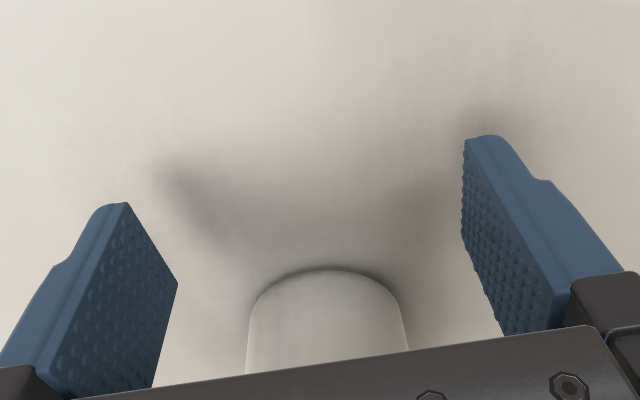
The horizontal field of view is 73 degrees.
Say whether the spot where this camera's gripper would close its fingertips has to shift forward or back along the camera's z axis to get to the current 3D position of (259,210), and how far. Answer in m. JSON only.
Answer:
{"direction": "forward", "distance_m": 0.031}

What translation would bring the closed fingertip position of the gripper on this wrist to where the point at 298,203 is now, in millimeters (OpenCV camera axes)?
(-3, -5, 29)

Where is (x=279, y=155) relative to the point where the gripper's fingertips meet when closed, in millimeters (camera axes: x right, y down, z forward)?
(-9, -21, 15)

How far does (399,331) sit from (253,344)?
5.9 centimetres

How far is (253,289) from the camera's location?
19.1cm

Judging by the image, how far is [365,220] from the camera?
0.549ft

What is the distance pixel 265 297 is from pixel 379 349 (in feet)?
0.176

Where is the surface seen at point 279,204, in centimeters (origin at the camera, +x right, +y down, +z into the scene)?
(-1.5, 0.2, 16.0)

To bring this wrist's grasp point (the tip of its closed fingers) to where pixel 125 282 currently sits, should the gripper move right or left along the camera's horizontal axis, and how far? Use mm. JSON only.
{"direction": "left", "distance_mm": 47}

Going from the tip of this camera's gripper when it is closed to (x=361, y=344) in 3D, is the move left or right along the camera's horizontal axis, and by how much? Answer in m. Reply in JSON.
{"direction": "right", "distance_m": 0.020}

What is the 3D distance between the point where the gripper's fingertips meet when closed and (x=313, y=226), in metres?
0.037

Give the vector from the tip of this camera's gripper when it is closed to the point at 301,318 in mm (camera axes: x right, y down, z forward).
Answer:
(-2, 39, 33)

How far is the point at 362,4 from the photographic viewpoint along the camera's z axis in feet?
0.382

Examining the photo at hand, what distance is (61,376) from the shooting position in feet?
0.283

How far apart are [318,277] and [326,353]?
34 mm

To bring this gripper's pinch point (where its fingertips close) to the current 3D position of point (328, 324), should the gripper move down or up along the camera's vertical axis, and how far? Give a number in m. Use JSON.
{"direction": "down", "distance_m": 0.040}

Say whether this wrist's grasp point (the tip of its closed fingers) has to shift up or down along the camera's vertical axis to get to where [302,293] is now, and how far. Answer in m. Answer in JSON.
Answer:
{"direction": "down", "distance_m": 0.032}

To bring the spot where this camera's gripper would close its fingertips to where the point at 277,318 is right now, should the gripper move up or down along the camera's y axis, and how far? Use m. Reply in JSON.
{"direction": "down", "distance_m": 0.041}

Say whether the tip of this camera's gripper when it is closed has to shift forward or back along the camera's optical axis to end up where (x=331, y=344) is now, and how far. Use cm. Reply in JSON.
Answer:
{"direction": "forward", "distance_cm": 2.2}

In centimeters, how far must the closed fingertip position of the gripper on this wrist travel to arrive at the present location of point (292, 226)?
3.7
